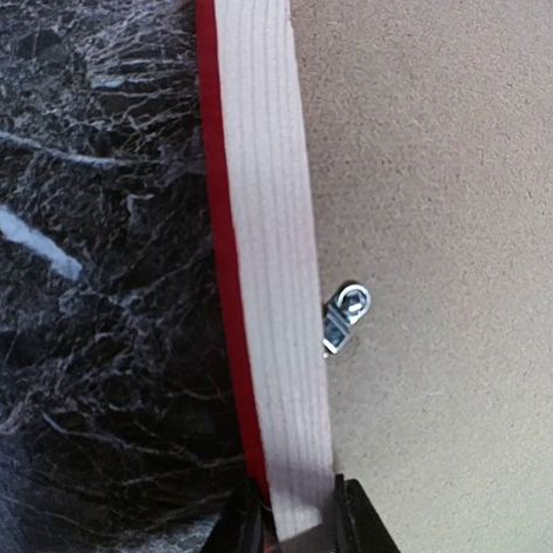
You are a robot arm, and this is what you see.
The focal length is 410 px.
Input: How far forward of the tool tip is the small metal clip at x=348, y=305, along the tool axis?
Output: ~0.8in
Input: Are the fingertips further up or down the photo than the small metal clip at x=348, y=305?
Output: down
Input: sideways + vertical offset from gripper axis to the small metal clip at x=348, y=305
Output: 0.4in to the right, 1.8in up
